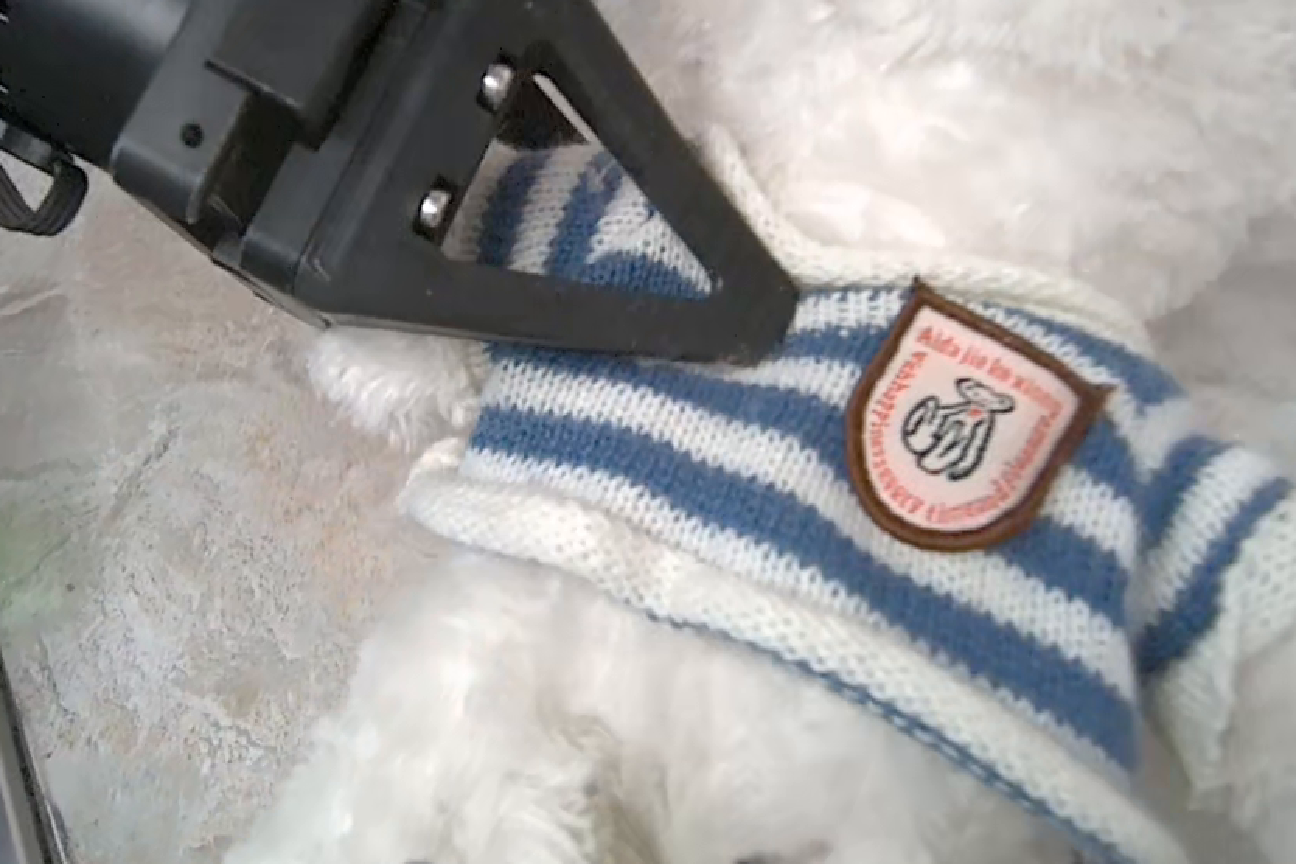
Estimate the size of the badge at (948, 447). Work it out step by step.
Actual size ≈ 3.6 cm
Opposite edges: (897, 535), (1015, 334)
Size in the image = √((1015 − 897)² + (535 − 334)²) = 233 px
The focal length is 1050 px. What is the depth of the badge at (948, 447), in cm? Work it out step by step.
Depth = focal length × actual size / size in the image = 1050 × 3.6 / 233 = 16.2 cm
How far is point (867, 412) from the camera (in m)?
0.160
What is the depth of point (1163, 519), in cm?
16.3
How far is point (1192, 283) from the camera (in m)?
0.186
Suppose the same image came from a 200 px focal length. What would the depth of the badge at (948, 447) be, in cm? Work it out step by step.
Depth = focal length × actual size / size in the image = 200 × 3.6 / 233 = 3.1 cm
